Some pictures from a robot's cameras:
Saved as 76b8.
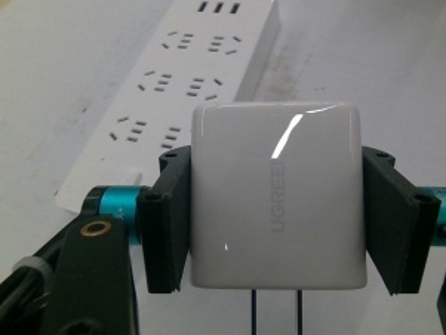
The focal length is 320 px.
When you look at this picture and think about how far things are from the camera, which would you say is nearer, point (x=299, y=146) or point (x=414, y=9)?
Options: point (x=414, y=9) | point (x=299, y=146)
point (x=299, y=146)

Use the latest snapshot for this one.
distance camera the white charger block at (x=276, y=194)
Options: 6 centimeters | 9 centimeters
9 centimeters

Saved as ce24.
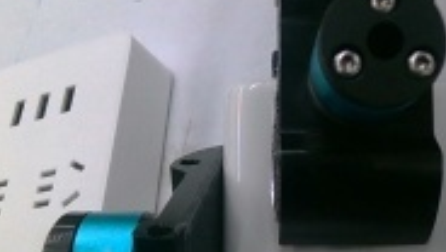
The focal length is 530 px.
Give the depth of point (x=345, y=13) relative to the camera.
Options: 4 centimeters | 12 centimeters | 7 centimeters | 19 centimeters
7 centimeters

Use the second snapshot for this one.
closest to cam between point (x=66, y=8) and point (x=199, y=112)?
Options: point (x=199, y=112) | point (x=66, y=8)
point (x=199, y=112)

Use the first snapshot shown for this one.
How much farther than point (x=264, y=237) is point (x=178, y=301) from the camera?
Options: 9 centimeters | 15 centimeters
9 centimeters

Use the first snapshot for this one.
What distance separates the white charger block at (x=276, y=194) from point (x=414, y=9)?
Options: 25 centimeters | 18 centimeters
25 centimeters

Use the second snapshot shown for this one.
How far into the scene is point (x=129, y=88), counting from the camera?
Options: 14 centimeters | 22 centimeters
22 centimeters

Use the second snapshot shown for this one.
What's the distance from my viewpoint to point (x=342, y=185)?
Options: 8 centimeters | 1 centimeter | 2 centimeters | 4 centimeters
8 centimeters

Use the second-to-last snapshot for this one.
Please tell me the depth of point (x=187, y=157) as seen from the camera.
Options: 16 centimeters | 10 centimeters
10 centimeters

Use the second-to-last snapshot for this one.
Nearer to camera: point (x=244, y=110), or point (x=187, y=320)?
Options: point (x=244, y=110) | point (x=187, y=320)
point (x=244, y=110)

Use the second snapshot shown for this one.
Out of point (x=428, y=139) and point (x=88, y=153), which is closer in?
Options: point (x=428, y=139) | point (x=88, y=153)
point (x=428, y=139)

